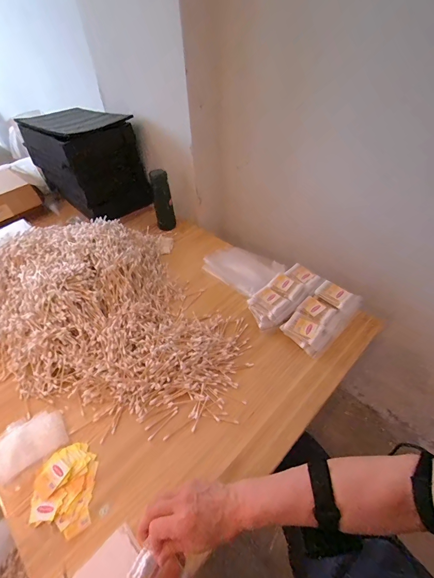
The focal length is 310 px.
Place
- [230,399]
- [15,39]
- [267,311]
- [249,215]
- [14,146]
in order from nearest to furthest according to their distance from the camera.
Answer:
[230,399] < [267,311] < [249,215] < [14,146] < [15,39]

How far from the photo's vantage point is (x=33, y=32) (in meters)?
1.619

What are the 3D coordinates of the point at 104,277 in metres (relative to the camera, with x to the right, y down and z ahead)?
(-0.261, -0.027, 0.708)

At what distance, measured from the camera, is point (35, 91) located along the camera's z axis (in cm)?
188.4

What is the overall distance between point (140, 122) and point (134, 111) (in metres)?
0.032

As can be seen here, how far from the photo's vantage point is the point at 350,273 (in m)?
0.889

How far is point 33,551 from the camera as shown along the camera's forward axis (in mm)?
454

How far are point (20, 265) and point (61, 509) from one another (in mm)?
540

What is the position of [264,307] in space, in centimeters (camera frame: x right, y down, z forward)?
(10.3, 4.1, 66.5)

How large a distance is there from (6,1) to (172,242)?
176.8 centimetres

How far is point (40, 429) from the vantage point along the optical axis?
55.8 cm

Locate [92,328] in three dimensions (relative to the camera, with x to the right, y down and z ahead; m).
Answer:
(-0.266, 0.084, 0.651)

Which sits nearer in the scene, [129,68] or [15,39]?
[129,68]

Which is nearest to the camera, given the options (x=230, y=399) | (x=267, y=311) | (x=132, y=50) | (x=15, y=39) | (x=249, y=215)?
(x=230, y=399)

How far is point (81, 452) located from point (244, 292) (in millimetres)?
464

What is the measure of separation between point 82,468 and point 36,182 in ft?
3.652

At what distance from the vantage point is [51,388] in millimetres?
621

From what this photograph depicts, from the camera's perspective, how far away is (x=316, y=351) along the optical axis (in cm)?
62.0

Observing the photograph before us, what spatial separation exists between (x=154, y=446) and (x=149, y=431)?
1.13 inches

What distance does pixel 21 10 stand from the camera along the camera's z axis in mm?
1566

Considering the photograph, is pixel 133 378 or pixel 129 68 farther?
pixel 129 68

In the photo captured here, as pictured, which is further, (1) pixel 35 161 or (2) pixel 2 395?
(1) pixel 35 161

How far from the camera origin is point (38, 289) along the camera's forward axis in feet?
2.194
